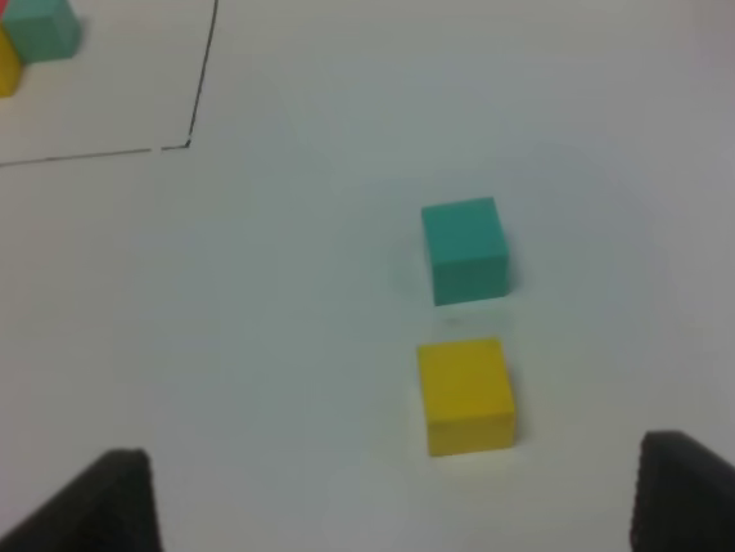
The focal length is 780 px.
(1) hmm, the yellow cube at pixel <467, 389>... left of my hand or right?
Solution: right
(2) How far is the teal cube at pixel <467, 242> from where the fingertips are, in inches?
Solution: 10.7
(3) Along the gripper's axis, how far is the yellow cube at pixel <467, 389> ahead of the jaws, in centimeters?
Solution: 19.5
